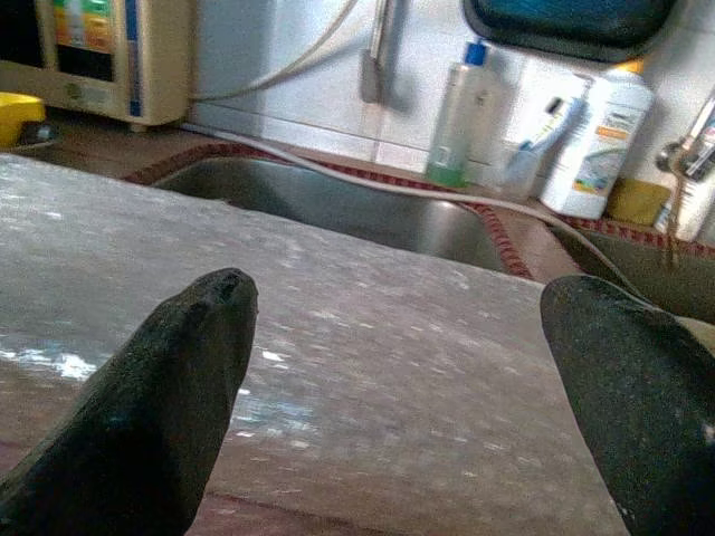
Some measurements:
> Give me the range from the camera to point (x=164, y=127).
approximately 0.659 m
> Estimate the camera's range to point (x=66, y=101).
approximately 0.564 m
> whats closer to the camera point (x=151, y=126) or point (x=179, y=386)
point (x=179, y=386)
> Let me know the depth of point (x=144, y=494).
approximately 0.061 m
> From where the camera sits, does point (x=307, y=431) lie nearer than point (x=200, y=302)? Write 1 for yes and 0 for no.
0
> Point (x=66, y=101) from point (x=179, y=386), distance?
approximately 0.642 m
